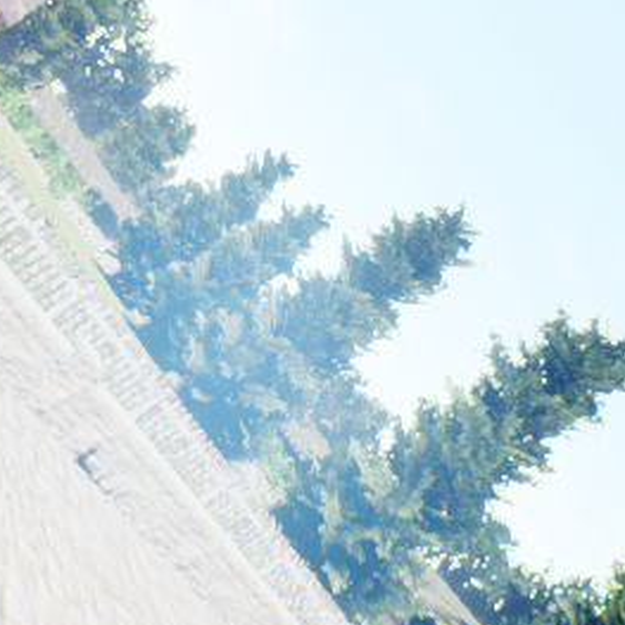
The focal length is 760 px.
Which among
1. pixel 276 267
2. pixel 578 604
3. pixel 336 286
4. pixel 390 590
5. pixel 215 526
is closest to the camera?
pixel 215 526

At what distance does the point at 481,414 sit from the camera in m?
20.3

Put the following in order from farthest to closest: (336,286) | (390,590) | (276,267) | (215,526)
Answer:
1. (276,267)
2. (336,286)
3. (390,590)
4. (215,526)

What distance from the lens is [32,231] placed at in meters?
11.4

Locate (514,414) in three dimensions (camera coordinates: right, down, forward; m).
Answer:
(5.33, 2.69, 20.83)

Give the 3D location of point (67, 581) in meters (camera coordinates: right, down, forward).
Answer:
(-2.13, 2.31, 6.56)

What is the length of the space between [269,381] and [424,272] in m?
7.47

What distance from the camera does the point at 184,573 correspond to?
35.6 ft

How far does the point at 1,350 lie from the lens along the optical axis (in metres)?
8.47

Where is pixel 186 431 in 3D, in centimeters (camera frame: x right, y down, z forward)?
(-235, 215, 1392)

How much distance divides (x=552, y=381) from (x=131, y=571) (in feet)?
53.2

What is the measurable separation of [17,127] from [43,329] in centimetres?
7296

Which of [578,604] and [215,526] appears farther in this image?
[578,604]

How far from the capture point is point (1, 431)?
24.4 ft

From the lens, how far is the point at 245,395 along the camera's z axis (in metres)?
27.7

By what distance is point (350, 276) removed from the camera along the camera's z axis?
30.5 meters

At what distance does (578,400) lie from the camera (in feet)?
70.2

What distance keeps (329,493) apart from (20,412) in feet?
42.1

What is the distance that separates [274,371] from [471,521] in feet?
36.1

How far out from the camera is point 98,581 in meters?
7.34

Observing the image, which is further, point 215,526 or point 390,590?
point 390,590

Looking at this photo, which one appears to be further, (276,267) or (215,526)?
(276,267)

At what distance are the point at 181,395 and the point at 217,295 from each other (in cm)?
482
